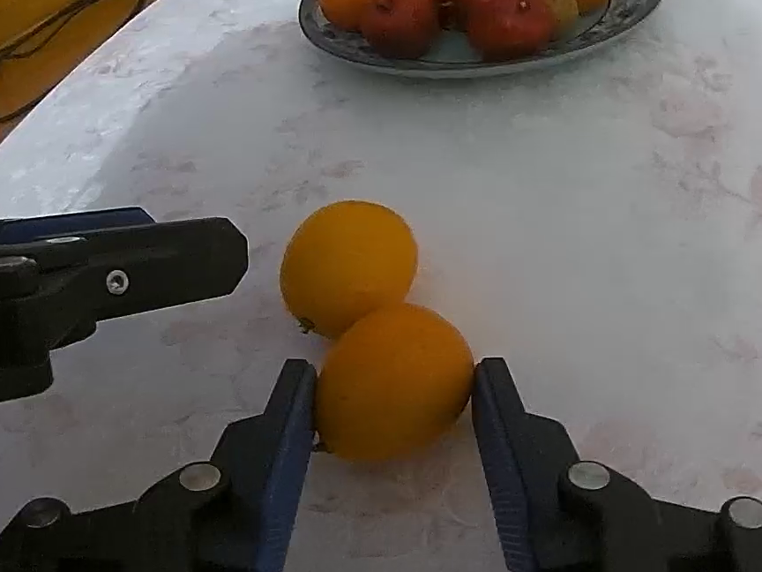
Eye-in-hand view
After applying np.flipud to the image, which would appear higher, the red apple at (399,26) or the orange at (394,384)?
the orange
Moving straight from the camera at a steady speed, which of the red apple or the orange at (394,384) would be reached later?
the red apple
First claim: the red apple is closer to the camera than the orange at (394,384). Second claim: the orange at (394,384) is closer to the camera than the red apple. Which should be accepted, the second claim or the first claim?
the second claim
